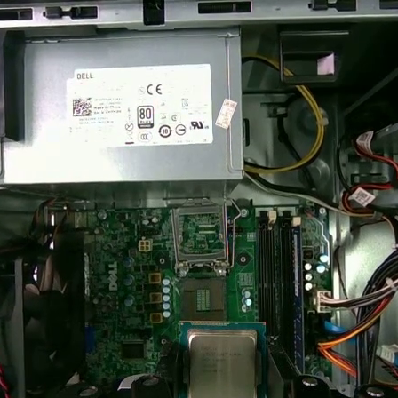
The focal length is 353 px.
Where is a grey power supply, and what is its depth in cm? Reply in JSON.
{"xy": [122, 107], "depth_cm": 18.7}
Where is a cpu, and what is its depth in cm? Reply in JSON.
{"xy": [222, 363], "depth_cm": 14.9}
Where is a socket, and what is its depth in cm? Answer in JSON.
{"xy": [204, 297], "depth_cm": 32.6}
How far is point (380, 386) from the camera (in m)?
0.105
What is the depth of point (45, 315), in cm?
21.8
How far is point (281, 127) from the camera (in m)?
0.335
